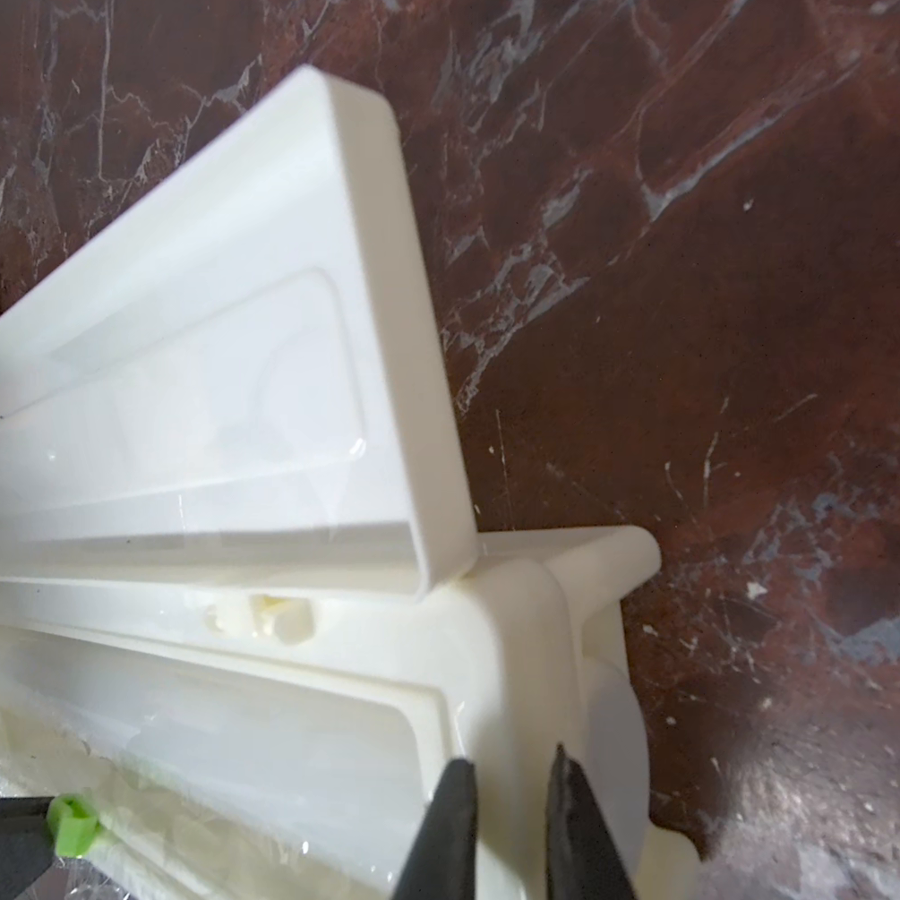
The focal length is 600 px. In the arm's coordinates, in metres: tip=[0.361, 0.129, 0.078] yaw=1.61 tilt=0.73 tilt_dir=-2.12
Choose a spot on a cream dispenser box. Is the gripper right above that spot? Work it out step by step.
Cream dispenser box: at (187, 422)
Going straight down, the gripper lands at: (511, 784)
Error right in the image ≈ -0.081 m
Error up in the image ≈ 0.051 m
Image right, in the arm's axes = (cos(yaw), sin(yaw)) = (cos(1.61), sin(1.61)) = (-0.039, 0.999)
Image up, in the arm's axes = (-sin(yaw), cos(yaw)) = (-0.999, -0.039)
Move = error right × image right + error up × image up = -0.081 × (-0.039, 0.999) + 0.051 × (-0.999, -0.039) = (-0.048, -0.083) m
Goal = tip + move = (0.361, 0.129) + (-0.048, -0.083) = (0.313, 0.046) m
Length of the move = √((-0.048)² + (-0.083)²) = 0.096 m
Lined up (within 0.02 m)? 0.096 ≥ 0.02, so no
